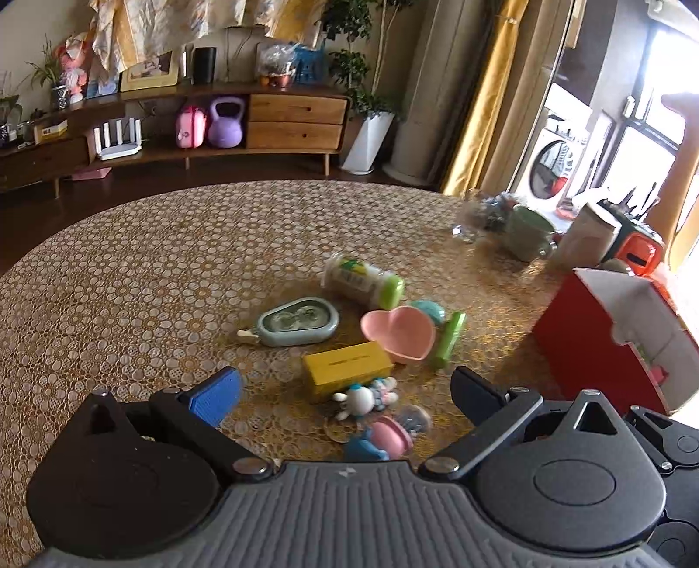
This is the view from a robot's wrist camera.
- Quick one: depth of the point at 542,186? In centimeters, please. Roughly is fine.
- Somewhere near 190 centimeters.
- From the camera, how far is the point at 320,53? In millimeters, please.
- Roughly 1464 millimeters from the viewpoint.
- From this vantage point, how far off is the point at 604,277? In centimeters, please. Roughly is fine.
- That's 34 centimeters.
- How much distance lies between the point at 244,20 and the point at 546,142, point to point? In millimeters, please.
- About 1871 millimeters, straight-line.
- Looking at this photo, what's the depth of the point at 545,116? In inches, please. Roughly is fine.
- Approximately 58 inches.
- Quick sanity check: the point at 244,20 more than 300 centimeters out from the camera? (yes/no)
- no
